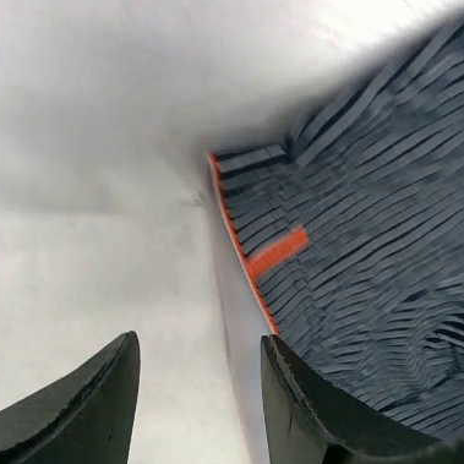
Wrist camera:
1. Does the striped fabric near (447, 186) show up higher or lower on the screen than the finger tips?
higher
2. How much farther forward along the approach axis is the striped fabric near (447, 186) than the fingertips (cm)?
approx. 9.6 centimeters
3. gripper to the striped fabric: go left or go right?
right
